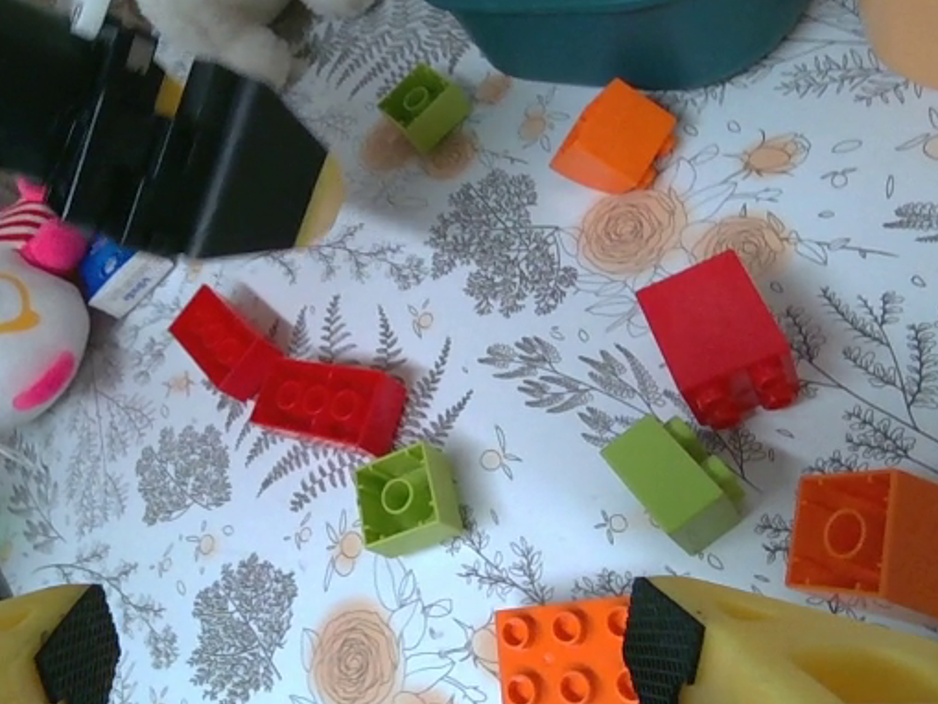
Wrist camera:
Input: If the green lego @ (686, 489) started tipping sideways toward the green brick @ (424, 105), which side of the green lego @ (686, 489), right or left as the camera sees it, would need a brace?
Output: left
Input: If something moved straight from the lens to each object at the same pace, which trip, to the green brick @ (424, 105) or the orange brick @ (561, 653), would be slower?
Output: the green brick
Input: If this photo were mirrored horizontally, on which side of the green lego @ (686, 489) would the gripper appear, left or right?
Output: right
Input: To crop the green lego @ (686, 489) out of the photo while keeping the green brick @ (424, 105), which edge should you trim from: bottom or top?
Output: bottom
